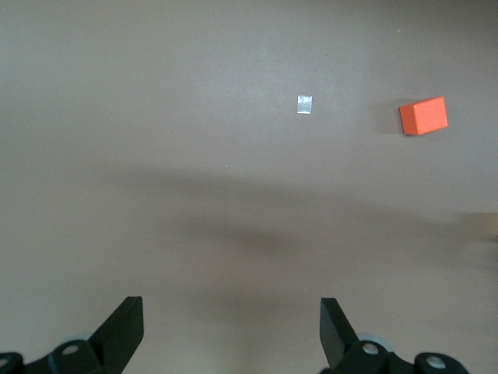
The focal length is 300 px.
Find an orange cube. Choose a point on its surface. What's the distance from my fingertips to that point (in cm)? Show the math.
Where the fingertips would meet: pixel (232, 304), depth: about 16.4 cm
Orange cube: pixel (424, 116), depth: about 47.6 cm
Ahead = object depth - fingertip depth = 47.6 - 16.4 = 31.2 cm
Right of the fingertips: about 28.6 cm
Down from the fingertips: about -18.0 cm
Distance = sqrt(ahead^2 + right^2 + down^2) = sqrt(31.2^2 + 28.6^2 + (-18.0)^2) = 46.0 cm
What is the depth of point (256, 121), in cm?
52.4
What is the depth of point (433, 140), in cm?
53.0
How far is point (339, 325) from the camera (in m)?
0.121
